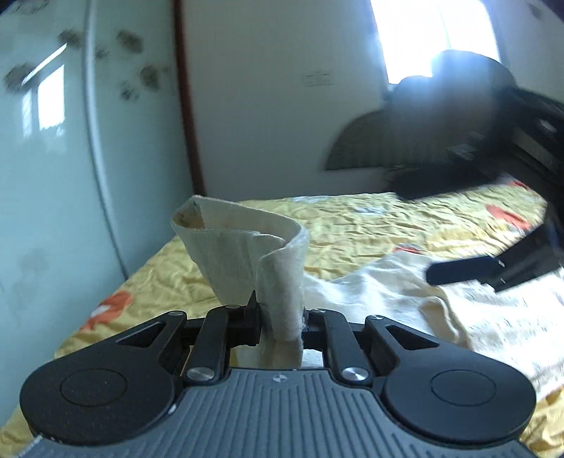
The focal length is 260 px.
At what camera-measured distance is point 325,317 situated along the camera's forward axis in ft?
0.304

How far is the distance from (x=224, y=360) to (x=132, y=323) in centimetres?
25.4

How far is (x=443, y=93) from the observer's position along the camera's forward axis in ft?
3.658

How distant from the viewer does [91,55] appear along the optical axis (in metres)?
0.529

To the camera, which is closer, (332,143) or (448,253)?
(448,253)

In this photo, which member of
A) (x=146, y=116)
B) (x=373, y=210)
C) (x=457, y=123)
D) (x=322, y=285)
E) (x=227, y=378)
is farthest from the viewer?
(x=457, y=123)

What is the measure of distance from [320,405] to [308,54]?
1538 mm

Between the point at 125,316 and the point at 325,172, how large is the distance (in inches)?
50.71

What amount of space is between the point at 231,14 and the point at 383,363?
1722 mm

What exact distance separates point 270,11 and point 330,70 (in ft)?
1.702

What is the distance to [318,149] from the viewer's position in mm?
1357

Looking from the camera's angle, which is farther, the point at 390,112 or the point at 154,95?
the point at 390,112

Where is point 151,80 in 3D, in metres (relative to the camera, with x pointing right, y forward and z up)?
(-0.602, 0.975, 0.737)

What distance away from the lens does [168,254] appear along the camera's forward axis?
437 mm

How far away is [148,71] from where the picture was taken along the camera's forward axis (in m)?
0.943

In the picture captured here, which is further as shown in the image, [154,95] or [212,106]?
[212,106]

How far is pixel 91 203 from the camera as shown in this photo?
63.1 cm

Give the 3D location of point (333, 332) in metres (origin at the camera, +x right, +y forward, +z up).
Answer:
(0.017, 0.081, -0.031)

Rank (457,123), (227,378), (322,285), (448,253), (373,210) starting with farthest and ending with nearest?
(457,123) > (373,210) > (448,253) > (322,285) > (227,378)

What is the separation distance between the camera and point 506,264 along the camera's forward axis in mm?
120

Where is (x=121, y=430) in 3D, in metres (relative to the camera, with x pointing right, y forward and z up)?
(-0.034, 0.037, -0.041)

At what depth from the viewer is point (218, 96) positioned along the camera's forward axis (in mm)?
1303

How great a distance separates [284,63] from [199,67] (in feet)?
1.616
